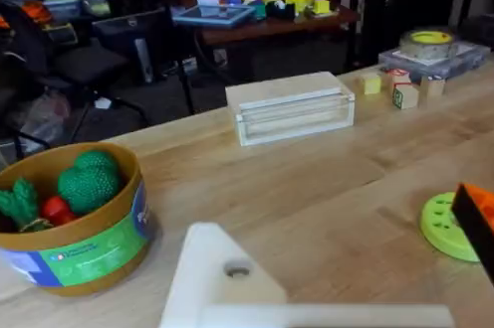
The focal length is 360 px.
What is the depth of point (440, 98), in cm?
64.4
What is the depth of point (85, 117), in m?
2.654
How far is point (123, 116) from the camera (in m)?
2.645
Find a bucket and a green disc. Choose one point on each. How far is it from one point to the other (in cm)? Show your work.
Bucket: pixel (75, 258), depth ~ 30.6 cm
Green disc: pixel (442, 231), depth ~ 36.7 cm
Offset in the image plane ~ 33.7 cm
Depth offset = 36.7 - 30.6 = 6.1 cm
Distance = sqrt(offset in the image plane**2 + depth offset**2) = sqrt(33.7**2 + 6.1**2) = 34.2 cm
